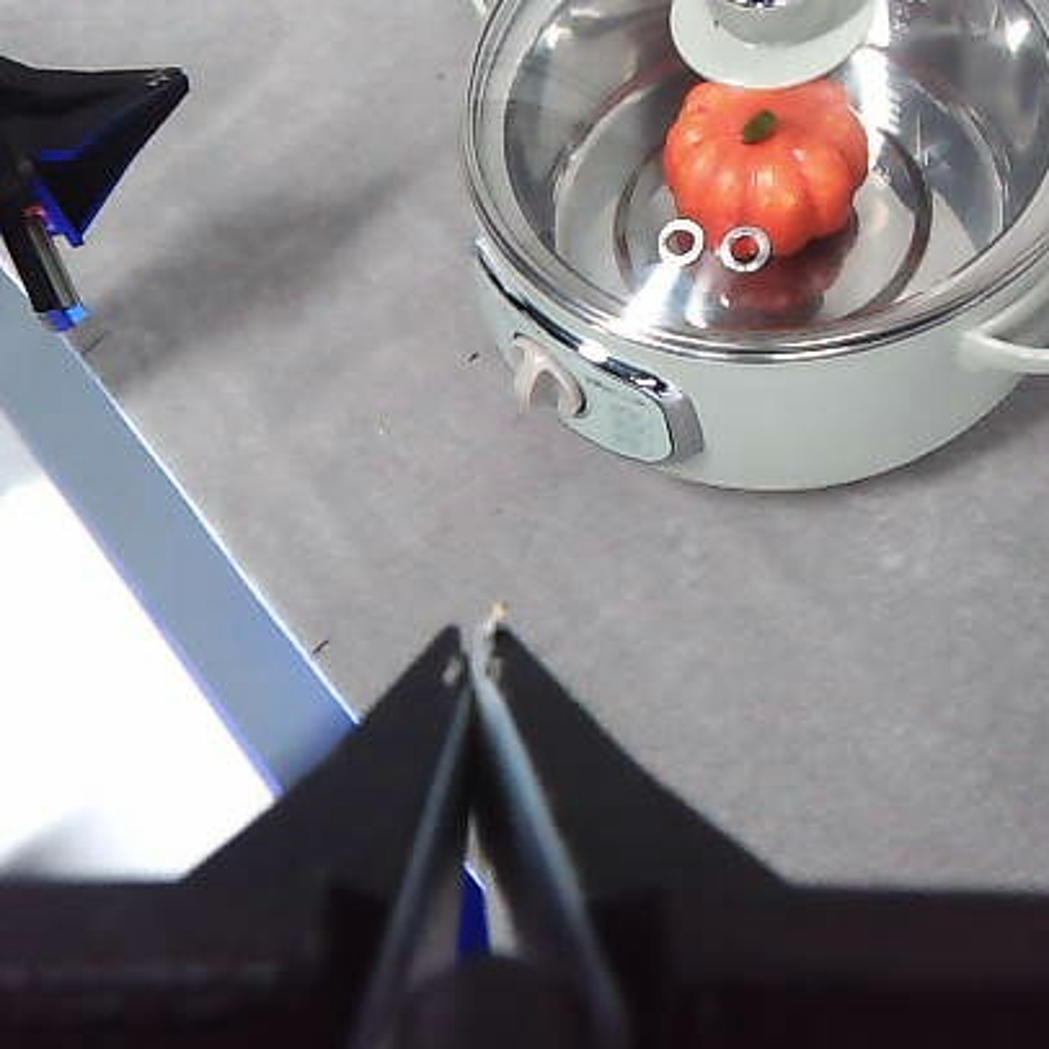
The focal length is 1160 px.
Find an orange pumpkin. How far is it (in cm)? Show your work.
Pixel: (773, 161)
Endpoints: (665, 173), (866, 165)
Span in pixels = sqrt((866 - 665)**2 + (173 - 165)**2) = 201 px
True span ~ 7.9 cm
Depth = focal length * true span / span in pixels = 1160 * 7.9 / 201 = 45.6 cm
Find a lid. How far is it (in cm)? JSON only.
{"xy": [791, 14], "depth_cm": 38.6}
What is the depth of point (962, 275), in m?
0.390
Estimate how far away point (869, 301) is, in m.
0.502
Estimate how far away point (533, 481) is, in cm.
53.6
